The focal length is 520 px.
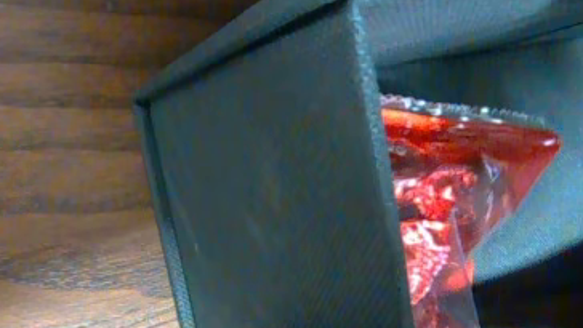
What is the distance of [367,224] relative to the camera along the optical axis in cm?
6.7

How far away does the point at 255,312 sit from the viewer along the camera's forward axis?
0.097 meters

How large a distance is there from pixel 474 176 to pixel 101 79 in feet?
0.301

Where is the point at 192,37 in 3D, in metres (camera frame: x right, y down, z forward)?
(-0.025, -0.032, 0.134)

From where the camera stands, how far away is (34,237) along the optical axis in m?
0.113

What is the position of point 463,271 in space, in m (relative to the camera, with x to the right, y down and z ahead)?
(0.039, 0.025, 0.121)

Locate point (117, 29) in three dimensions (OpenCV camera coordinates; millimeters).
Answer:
(-42, -32, 124)

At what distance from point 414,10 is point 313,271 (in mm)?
41

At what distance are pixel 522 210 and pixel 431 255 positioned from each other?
91mm

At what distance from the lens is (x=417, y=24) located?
0.091m

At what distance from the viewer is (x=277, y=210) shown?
0.273 feet

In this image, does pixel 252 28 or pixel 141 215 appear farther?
pixel 141 215

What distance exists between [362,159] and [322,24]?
0.017 metres

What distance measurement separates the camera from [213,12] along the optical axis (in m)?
0.137

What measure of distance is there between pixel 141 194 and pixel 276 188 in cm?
5.5

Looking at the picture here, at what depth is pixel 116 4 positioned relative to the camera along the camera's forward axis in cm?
12.4

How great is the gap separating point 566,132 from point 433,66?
71mm

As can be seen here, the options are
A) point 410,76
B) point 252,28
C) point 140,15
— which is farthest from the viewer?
point 410,76

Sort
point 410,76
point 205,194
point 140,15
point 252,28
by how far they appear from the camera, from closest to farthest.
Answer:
1. point 252,28
2. point 205,194
3. point 140,15
4. point 410,76

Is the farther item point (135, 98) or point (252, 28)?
point (135, 98)

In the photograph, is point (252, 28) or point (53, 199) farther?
point (53, 199)

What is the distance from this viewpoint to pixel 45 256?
4.48 inches

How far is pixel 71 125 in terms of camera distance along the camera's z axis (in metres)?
0.117
